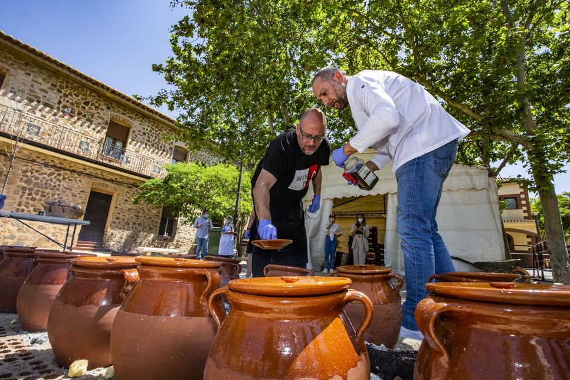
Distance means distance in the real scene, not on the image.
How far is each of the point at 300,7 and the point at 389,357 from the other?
7644 millimetres

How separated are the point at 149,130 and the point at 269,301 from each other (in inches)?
612

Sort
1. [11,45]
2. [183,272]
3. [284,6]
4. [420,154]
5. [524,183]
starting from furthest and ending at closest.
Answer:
[11,45]
[284,6]
[524,183]
[420,154]
[183,272]

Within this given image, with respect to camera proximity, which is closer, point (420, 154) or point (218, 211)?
point (420, 154)

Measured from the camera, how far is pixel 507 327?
60 centimetres

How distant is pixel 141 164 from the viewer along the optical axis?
45.5 feet

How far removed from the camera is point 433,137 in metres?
1.80

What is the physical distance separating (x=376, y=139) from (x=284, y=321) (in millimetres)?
1406

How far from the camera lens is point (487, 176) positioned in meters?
5.78

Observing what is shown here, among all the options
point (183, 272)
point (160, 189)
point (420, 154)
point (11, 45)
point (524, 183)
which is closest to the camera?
point (183, 272)

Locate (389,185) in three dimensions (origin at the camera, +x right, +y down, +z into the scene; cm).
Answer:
(231, -10, 617)

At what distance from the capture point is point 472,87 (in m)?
6.49

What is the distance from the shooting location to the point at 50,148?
10.5m

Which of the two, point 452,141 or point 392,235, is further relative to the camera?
point 392,235

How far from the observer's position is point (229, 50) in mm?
6978

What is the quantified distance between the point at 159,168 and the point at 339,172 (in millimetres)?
11119

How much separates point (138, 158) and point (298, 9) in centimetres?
1051

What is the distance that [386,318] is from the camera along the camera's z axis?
1.57m

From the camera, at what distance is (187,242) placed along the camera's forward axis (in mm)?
15592

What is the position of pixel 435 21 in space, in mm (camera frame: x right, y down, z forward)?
(3328, -3718, 6164)

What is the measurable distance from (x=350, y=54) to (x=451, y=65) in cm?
257

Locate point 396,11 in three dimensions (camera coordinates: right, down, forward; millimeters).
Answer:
(2752, -4392, 6886)
